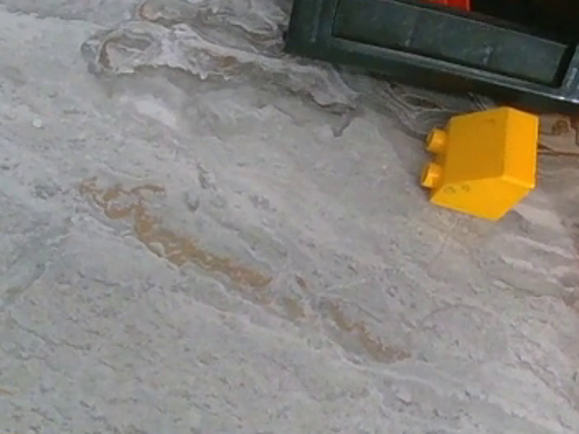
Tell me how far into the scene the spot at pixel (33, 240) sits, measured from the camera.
21.6 cm
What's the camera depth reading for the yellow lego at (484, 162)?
22.8 cm
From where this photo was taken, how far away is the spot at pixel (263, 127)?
24.9 cm
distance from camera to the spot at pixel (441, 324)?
22.9 cm
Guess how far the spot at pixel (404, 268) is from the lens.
23.6 cm
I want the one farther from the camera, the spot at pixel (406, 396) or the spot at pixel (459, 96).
the spot at pixel (459, 96)
